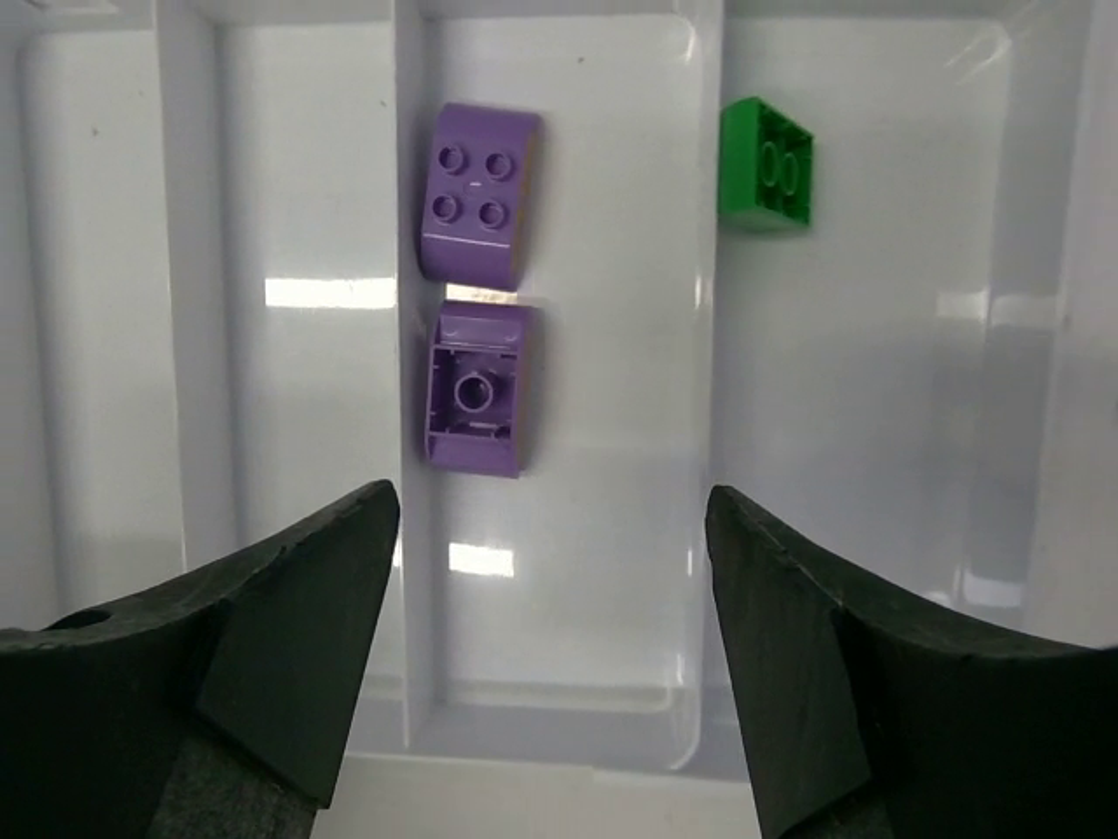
[request] If x-coordinates increased from the right edge toward the left edge, would the small purple brick at pixel <472, 243> have a higher x-coordinate than the green brick at pixel <762, 149>?
[reply] yes
[request] In the camera image, which way does the gripper travel when it goes straight from the green brick at pixel <762, 149> over to the small purple brick at pixel <472, 243>: left or right?
[reply] left
